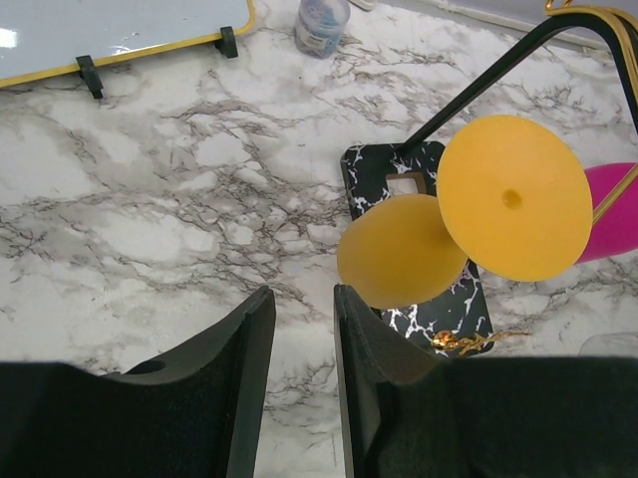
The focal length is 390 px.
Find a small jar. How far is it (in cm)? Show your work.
Pixel: (322, 19)
Edge pixels: (295, 29), (344, 29)
Span in pixels = 344 - 295 = 49 px
Physical span ≈ 5.9 cm
Distance = focal length · physical span / span in pixels = 390 · 5.9 / 49 = 47.0 cm
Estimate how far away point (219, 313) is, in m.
0.394
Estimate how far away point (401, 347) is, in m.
0.086
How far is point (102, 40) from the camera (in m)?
0.379
